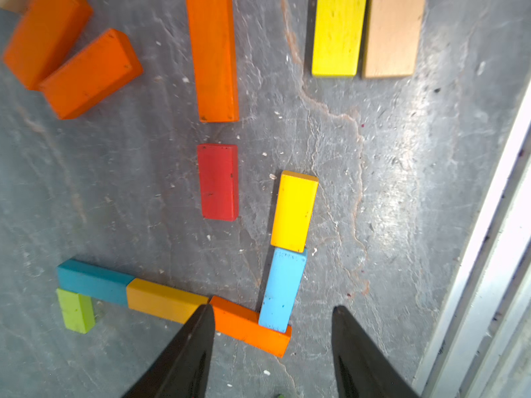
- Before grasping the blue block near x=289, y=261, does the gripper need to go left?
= No.
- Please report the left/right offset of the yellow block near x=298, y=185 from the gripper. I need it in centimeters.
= 2.1 right
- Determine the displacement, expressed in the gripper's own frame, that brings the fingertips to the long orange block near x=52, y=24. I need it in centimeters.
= 16.6 left; 11.9 up; 14.3 forward
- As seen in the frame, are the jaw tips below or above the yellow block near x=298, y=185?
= Below.
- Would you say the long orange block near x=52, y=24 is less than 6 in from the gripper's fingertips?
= No.
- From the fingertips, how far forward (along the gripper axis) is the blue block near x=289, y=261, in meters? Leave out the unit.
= 0.084
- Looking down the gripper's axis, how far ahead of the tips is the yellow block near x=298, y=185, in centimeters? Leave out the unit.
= 9.3
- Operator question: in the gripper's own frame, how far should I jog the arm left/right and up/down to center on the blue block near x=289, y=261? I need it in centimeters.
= 1.6 right; 4.8 down
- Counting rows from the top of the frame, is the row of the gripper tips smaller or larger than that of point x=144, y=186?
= Larger.
